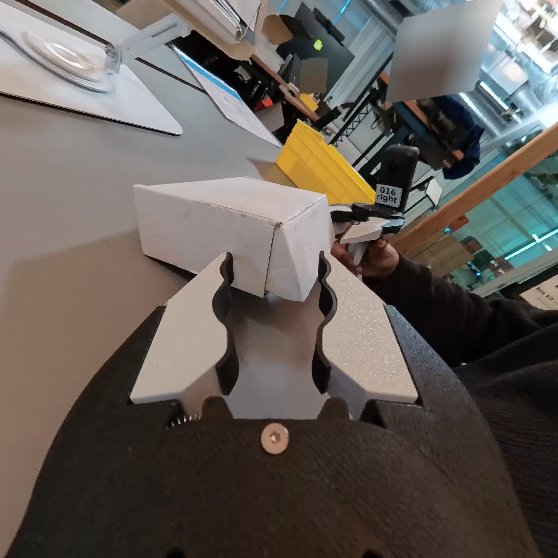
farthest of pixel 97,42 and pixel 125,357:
Pixel 97,42
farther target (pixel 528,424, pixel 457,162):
Pixel 457,162
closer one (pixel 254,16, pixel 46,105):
Pixel 46,105
